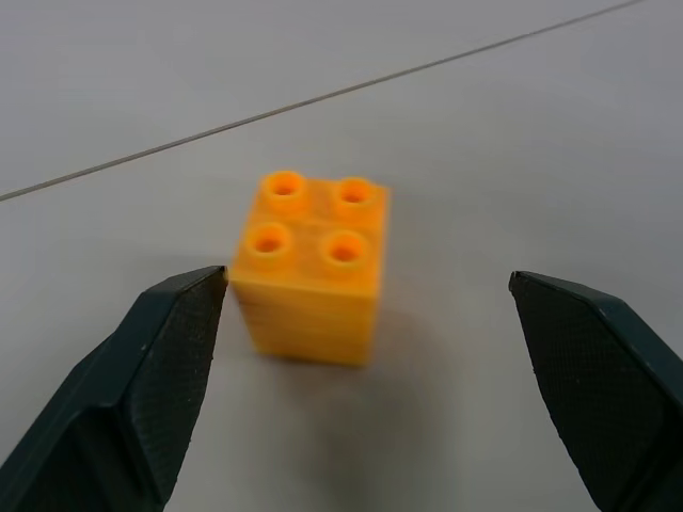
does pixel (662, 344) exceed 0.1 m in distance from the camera No.
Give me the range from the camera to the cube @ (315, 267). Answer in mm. About 93 mm.
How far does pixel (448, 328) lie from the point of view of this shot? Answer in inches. About 4.4 in.
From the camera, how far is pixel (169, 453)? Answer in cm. About 6.7 cm.
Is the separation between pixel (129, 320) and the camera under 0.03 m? No.
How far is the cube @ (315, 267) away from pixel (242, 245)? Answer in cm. About 1.8 cm.
